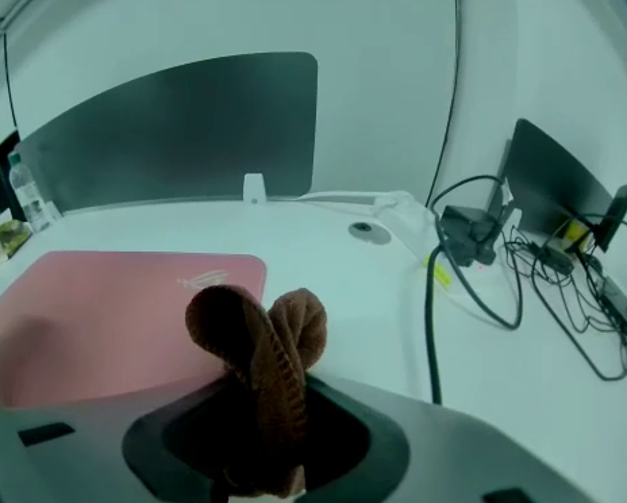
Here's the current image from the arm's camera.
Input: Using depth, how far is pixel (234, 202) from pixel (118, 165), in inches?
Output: 10.5 in.
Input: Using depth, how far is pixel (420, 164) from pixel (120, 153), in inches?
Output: 31.3 in.
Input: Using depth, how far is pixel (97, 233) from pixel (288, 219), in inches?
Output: 14.4 in.
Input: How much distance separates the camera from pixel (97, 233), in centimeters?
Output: 25.4 cm.
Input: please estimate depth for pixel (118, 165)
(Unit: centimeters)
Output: 28.6 cm.
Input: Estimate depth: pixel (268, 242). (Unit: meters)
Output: 0.269 m.
